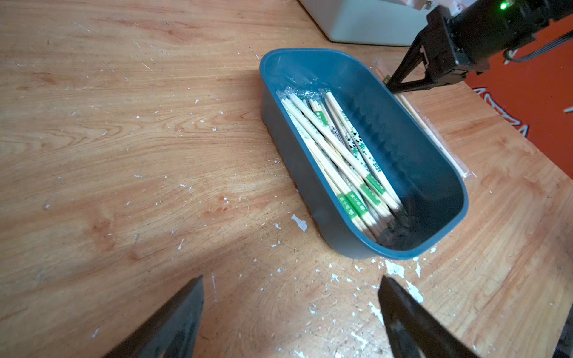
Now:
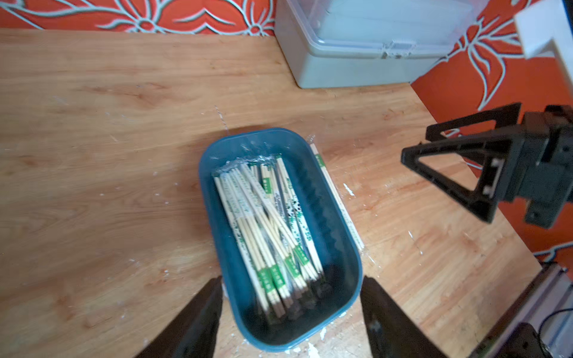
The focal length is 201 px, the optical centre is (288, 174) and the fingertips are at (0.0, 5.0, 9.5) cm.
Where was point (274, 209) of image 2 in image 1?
[336, 139]
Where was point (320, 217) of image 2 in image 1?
[384, 149]
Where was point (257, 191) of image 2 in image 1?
[316, 120]
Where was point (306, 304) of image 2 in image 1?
[397, 232]
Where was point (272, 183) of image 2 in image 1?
[325, 117]
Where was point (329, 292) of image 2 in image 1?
[417, 222]
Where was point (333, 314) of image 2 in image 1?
[440, 230]
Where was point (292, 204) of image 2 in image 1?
[351, 136]
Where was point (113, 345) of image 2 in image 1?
[171, 281]
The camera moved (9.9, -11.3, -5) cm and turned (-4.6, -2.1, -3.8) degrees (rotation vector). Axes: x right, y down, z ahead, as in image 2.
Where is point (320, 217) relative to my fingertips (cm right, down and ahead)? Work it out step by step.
Same point in image 1: (384, 149)
Lens distortion: small
With the camera's turn undone = (384, 149) rotated by (4.6, 2.1, 3.8) degrees = (397, 139)
Shift in y = 139 - 217 = -78 px
Pixels from centre = 139 - 174 = -35 px
Depth = (focal length * move down - pixels from centre * move ahead) / shift = (201 * (-11.3) - (-35) * (-5)) / (-78) = (-2271.3 - 175) / (-78) = -2446.3 / (-78) = 31.4 cm
Right of the camera ≈ 5.1 cm
Down from the camera ≈ 6.4 cm
Offset = (right, down, depth) - fingertips = (5.1, 6.4, 31.4) - (0.0, 5.0, 9.5) = (5.1, 1.4, 21.9) cm
Between the fingers? no
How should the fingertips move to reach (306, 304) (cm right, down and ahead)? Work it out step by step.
Same point in image 1: (397, 232)
Lens distortion: small
With the camera's turn undone = (397, 232) rotated by (4.6, 2.1, 3.8) degrees = (401, 223)
Shift in x = 401 - 306 = 95 px
Pixels from centre = 401 - 288 = 113 px
Depth = (focal length * move right - pixels from centre * move ahead) / shift = (201 * 9.9 - 113 * (-5)) / 95 = (1989.9 - (-565)) / 95 = 2554.9 / 95 = 26.9 cm
Right of the camera ≈ 2.4 cm
Down from the camera ≈ 16.4 cm
Offset = (right, down, depth) - fingertips = (2.4, 16.4, 26.9) - (0.0, 5.0, 9.5) = (2.4, 11.4, 17.4) cm
Between the fingers? no
